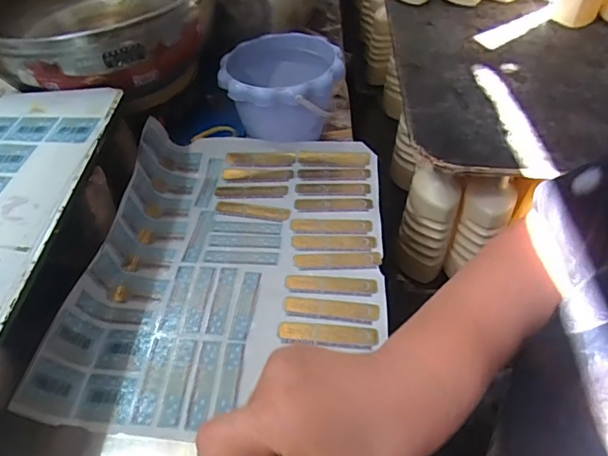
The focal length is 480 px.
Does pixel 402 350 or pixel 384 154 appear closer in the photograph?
pixel 402 350

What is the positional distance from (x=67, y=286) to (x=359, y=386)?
14.99 inches

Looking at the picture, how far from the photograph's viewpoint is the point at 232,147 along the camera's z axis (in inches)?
25.12

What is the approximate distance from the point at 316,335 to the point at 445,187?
12.82 inches

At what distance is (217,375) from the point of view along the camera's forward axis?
43.2 centimetres

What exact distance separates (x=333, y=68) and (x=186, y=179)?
0.234 metres

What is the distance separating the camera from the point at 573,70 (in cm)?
74.5

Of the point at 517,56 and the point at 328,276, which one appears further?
the point at 517,56

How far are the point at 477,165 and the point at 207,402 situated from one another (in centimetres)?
40.9

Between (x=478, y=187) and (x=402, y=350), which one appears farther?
(x=478, y=187)

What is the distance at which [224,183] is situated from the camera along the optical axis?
61.6 cm

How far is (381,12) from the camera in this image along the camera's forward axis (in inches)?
46.80

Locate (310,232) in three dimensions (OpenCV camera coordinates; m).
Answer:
(0.007, 0.005, 0.553)

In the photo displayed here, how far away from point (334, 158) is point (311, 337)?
0.265 m

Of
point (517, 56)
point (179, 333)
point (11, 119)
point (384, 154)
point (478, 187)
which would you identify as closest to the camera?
point (179, 333)

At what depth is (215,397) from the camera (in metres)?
0.417

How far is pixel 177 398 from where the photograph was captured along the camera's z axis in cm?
41.7

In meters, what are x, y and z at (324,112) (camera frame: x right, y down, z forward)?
(0.025, -0.144, 0.600)

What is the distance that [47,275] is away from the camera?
48.2 centimetres

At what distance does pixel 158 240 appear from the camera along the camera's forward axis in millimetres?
550

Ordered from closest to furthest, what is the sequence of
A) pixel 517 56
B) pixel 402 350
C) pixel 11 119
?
pixel 402 350 → pixel 11 119 → pixel 517 56

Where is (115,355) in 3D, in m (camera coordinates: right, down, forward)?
(-0.182, 0.123, 0.446)

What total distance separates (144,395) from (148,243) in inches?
7.33
